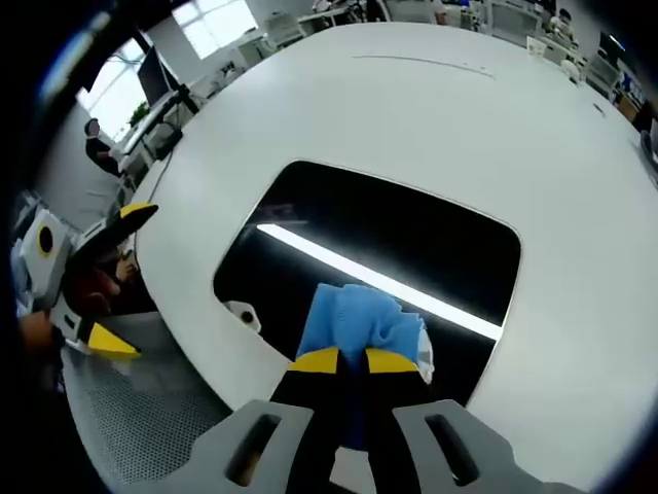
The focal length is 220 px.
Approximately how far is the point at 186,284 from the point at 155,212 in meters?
0.218

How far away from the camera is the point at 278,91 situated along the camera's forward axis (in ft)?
1.085

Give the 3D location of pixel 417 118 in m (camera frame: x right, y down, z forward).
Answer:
(0.090, -0.150, 0.205)

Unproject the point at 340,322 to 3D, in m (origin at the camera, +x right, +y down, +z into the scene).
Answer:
(0.001, 0.038, 0.110)

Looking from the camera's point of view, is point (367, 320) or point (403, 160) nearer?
point (367, 320)

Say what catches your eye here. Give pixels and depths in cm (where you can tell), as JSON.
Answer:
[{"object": "mirror", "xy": [411, 237]}, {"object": "bright ceiling light strip", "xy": [375, 281], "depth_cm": 14.5}, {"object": "grey mesh chair", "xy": [144, 412]}, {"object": "crumpled blue cleaning cloth", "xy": [358, 321], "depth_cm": 10.8}]

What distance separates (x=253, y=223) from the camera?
0.637ft

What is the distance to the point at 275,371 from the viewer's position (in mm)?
143

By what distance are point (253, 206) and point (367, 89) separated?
0.778 feet

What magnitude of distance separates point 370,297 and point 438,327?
0.172ft

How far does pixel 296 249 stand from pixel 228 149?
0.233 meters

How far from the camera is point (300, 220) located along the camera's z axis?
180mm

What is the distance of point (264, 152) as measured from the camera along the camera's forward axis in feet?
0.802

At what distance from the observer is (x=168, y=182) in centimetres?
31.8

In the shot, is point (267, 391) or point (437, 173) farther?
point (437, 173)

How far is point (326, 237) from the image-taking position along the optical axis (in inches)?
6.61

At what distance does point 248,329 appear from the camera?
0.156 metres

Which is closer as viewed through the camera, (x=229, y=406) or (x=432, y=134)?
(x=229, y=406)
